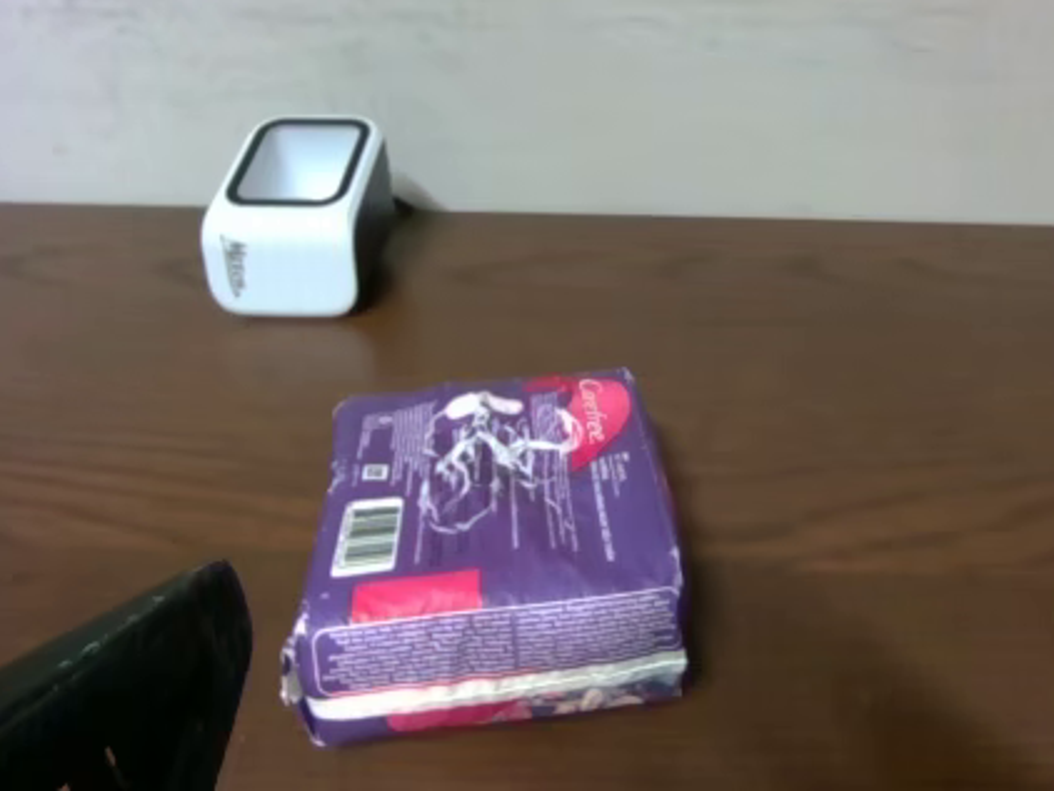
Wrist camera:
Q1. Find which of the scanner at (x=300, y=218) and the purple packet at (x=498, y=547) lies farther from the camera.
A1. scanner

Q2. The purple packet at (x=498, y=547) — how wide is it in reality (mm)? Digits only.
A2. 107

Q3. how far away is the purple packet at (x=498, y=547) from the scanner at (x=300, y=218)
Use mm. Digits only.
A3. 283

